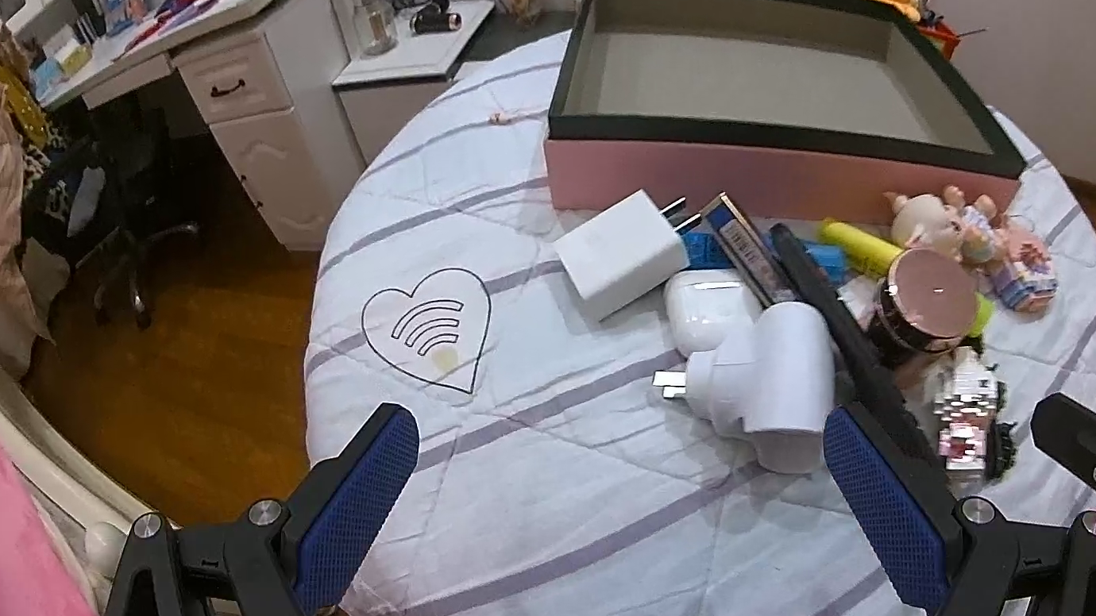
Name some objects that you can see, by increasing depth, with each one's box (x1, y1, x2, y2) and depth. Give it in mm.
white power adapter: [655, 302, 835, 475]; 153 mm
small plush doll: [942, 185, 1005, 267]; 206 mm
small rectangular box: [701, 193, 797, 308]; 209 mm
small plush doll: [886, 193, 963, 262]; 209 mm
white plug adapter: [554, 191, 689, 321]; 211 mm
yellow highlighter: [818, 220, 994, 337]; 219 mm
white desk: [333, 0, 495, 163]; 950 mm

